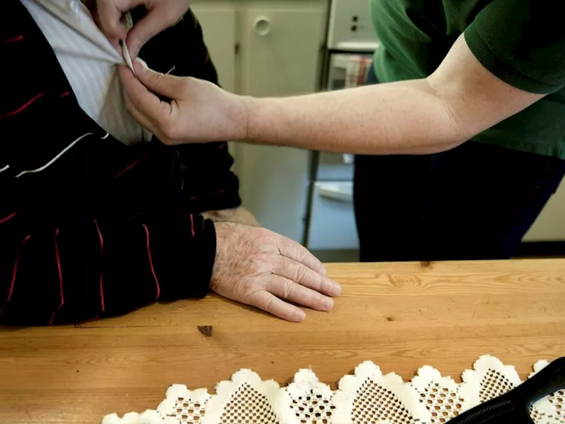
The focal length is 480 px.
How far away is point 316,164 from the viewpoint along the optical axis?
1.60 metres

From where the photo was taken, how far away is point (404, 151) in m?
0.76

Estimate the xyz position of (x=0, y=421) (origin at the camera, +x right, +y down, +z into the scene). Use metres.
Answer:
(-0.30, 0.22, 0.49)

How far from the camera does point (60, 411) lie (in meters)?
0.51

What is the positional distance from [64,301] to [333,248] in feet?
4.63

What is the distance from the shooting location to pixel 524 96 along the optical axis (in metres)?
0.65

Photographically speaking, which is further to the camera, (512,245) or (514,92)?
(512,245)

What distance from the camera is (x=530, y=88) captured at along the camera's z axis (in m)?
0.63

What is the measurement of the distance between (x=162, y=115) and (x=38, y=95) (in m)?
0.16

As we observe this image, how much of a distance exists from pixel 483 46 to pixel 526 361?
394mm

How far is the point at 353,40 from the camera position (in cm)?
136

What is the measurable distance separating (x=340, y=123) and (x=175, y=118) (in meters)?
0.24

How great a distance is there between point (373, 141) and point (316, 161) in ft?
2.85

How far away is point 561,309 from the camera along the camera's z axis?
2.28 feet

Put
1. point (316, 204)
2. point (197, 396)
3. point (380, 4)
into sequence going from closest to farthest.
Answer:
point (197, 396) → point (380, 4) → point (316, 204)

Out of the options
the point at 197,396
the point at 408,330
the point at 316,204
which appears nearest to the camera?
the point at 197,396

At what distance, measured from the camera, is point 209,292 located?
673 millimetres

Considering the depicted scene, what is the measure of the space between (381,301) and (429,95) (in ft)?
0.98

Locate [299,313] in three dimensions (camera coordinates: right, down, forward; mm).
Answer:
(21, 134, 639)

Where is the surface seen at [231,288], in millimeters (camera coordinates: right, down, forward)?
(-71, 106, 659)

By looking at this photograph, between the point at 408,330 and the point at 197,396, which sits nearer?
the point at 197,396

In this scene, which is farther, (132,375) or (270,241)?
(270,241)

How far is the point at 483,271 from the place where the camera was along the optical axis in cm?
75
